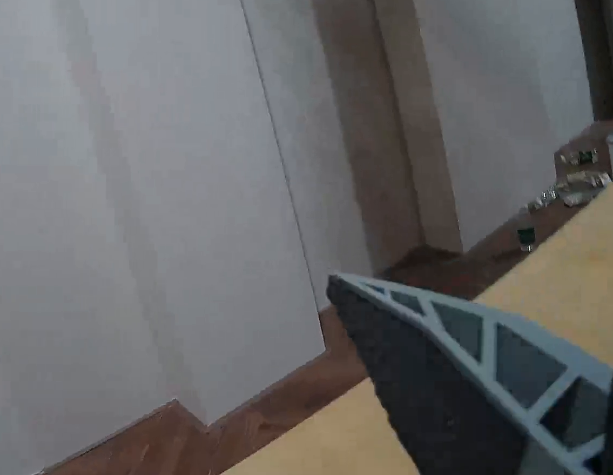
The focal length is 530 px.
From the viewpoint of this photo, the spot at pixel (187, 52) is 1377 mm away.
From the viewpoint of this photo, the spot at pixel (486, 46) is 2304 mm away.
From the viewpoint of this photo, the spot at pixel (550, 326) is 549 mm away.
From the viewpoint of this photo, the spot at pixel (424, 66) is 2065 mm away.
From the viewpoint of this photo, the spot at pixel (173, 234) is 1440 mm away.
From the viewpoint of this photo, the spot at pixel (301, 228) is 2009 mm away.
